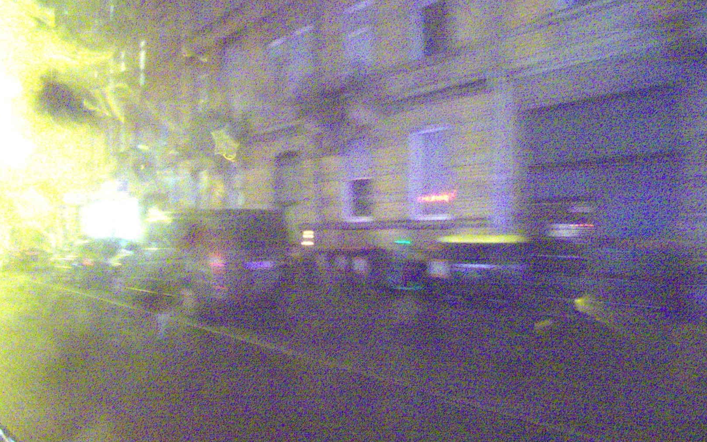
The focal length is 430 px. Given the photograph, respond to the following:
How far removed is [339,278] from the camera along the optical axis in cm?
1102

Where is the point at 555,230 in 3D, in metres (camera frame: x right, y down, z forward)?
(3.87, 0.18, 8.34)

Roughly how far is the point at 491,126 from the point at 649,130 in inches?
107

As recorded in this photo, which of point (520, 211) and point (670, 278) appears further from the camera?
point (520, 211)

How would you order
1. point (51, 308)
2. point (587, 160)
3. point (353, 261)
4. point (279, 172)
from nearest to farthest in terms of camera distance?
point (587, 160)
point (51, 308)
point (353, 261)
point (279, 172)

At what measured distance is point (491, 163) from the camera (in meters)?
8.93

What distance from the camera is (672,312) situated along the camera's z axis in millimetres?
6884

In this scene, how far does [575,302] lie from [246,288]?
230 inches

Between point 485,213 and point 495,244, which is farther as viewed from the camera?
point 485,213

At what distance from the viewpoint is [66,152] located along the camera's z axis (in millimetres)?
27188

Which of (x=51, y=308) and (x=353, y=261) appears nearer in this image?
(x=51, y=308)

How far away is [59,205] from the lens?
25662 millimetres

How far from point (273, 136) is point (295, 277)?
6.55 m

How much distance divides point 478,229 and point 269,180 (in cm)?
706

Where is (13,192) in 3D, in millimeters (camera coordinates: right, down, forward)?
(-25306, -2059, 32388)

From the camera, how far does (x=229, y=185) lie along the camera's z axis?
51.0 ft

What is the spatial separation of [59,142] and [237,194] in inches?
772

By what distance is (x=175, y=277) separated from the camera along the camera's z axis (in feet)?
26.4

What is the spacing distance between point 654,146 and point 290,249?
6.56 metres

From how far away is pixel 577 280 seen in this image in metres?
8.05

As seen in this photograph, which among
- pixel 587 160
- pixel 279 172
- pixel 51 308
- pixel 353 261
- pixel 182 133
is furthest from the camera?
pixel 182 133

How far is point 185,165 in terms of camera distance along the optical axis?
17.2 m

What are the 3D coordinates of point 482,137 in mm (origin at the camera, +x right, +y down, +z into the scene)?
(2697, -1700, 9089)
